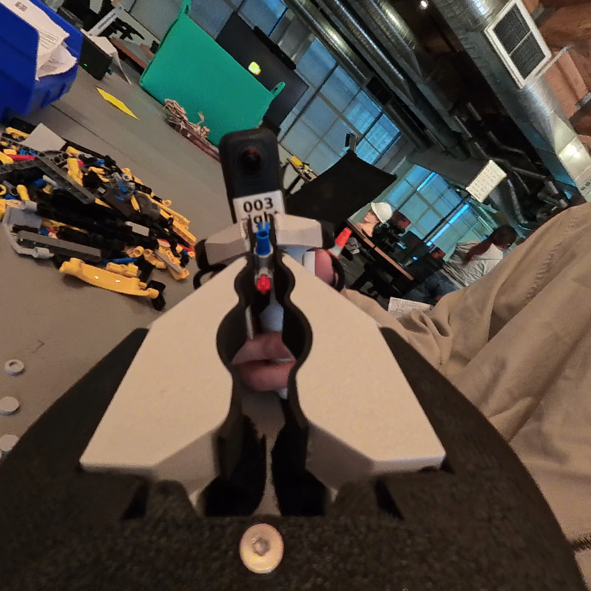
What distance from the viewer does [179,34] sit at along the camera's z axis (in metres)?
1.13

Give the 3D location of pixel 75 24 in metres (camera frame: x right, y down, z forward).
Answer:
(-0.590, -0.724, 0.931)

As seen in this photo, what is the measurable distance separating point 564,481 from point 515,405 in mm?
71

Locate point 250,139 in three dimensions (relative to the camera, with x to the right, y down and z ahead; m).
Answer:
(-0.035, -0.115, 0.267)

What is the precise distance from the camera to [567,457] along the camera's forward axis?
0.28 meters

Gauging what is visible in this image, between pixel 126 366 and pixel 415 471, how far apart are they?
63 millimetres

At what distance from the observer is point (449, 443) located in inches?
2.76

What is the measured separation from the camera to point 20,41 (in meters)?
0.30

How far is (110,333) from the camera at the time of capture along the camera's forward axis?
0.24 metres

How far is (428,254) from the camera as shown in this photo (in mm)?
4322

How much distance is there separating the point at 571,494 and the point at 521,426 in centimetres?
6.3

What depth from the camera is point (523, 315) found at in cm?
36.4

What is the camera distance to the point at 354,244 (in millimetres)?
4015

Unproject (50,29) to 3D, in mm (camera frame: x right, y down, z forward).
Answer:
(-302, -326, 425)

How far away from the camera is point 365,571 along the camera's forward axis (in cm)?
4.9
